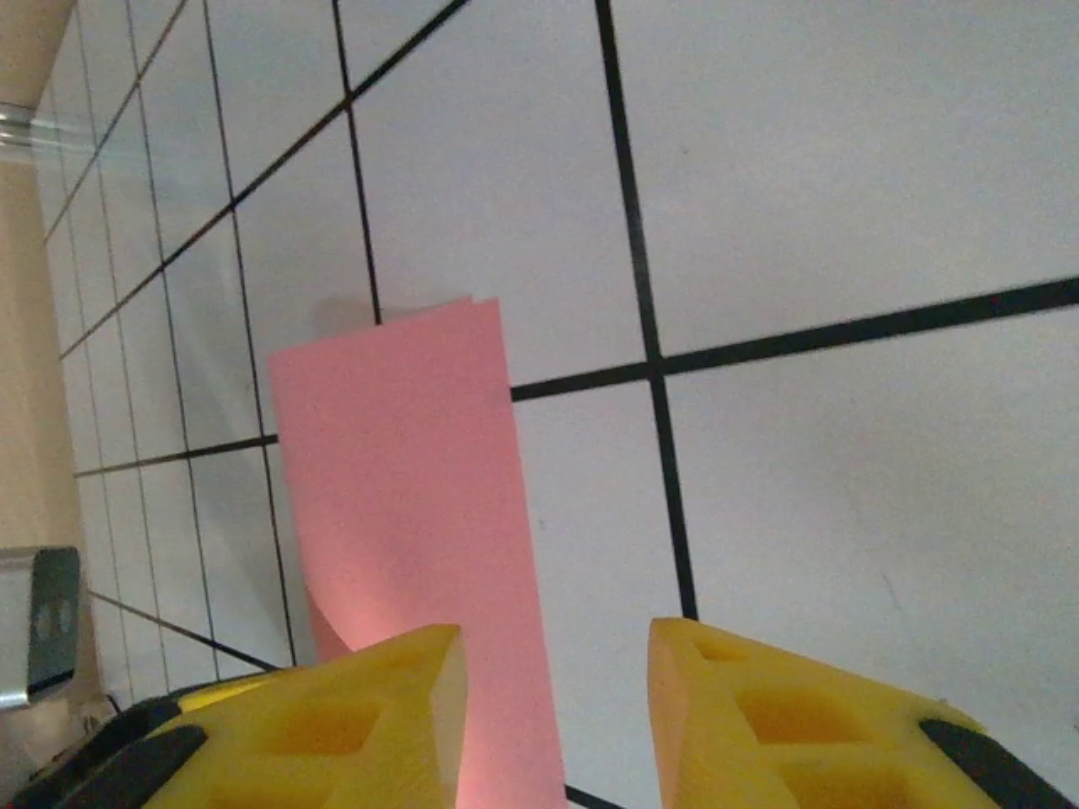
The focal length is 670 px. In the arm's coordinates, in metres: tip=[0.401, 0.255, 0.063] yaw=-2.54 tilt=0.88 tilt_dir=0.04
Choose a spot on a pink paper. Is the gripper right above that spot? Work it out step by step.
Pink paper: pixel (395, 413)
Where the gripper would land: (733, 582)
Error right in the picture ≈ -0.110 m
Error up in the picture ≈ 0.031 m
Picture right, in the arm's axes = (cos(yaw), sin(yaw)) = (cos(-2.54), sin(-2.54)) = (-0.824, -0.566)
Picture up, in the arm's axes = (-sin(yaw), cos(yaw)) = (0.566, -0.824)
Move = error right × picture right + error up × picture up = -0.110 × (-0.824, -0.566) + 0.031 × (0.566, -0.824) = (0.108, 0.037) m
New position = tip + move = (0.401, 0.255) + (0.108, 0.037) = (0.509, 0.292) m
Length of the move = √(0.108² + 0.037²) = 0.114 m
Lined up (within 0.02 m)? 0.114 ≥ 0.02, so no
